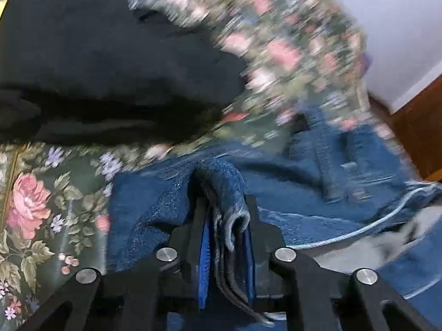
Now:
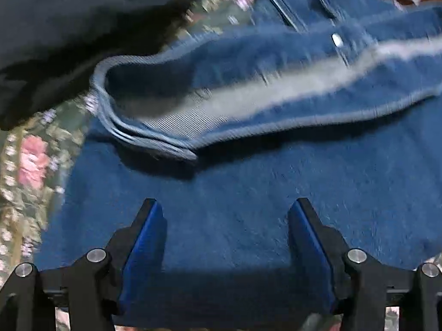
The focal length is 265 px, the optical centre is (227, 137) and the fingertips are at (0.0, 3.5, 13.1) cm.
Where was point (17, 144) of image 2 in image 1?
[9, 171]
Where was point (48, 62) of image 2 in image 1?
[73, 103]
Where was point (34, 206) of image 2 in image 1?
[20, 255]
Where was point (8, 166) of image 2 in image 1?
out of view
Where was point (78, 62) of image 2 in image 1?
[108, 117]
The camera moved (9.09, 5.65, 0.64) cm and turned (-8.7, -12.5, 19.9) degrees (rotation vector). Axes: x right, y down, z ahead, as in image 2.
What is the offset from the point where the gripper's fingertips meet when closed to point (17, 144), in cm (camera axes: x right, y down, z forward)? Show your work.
Match in image 1: (9, 171)
Lens distortion: too large to triangulate
Depth: about 23.0 cm
Right of the camera: about -23.7 cm
Down from the camera: about 0.7 cm
Offset = (right, down, depth) - fingertips = (-23.7, 0.7, 23.0) - (0.0, 3.5, 13.1) = (-23.7, -2.8, 9.9) cm
Would the fingertips close on that exact spot? no
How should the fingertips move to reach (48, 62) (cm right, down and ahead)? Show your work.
Match in image 1: (73, 103)
Lens distortion: too large to triangulate
Depth: about 22.3 cm
Right of the camera: about -18.7 cm
Down from the camera: about -7.9 cm
Offset = (right, down, depth) - fingertips = (-18.7, -7.9, 22.3) - (0.0, 3.5, 13.1) = (-18.7, -11.4, 9.2) cm
Would the fingertips close on that exact spot? no
